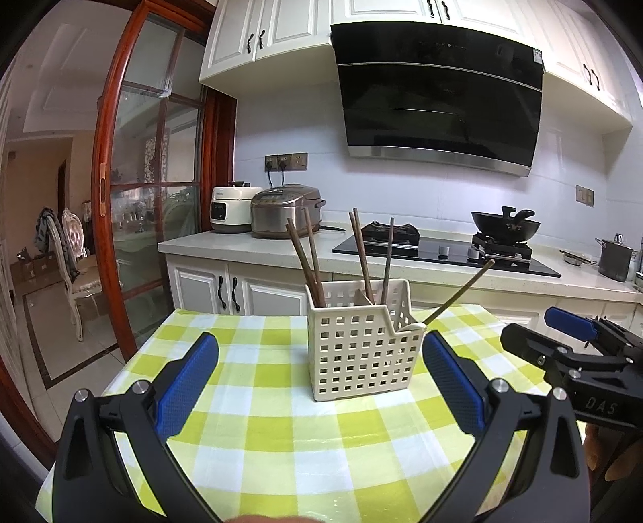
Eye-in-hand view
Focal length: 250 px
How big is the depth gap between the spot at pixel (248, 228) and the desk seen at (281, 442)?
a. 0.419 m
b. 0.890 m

b

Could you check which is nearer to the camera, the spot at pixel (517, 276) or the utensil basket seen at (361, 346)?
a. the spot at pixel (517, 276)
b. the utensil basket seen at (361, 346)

b

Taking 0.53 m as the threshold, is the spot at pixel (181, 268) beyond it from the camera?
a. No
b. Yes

b

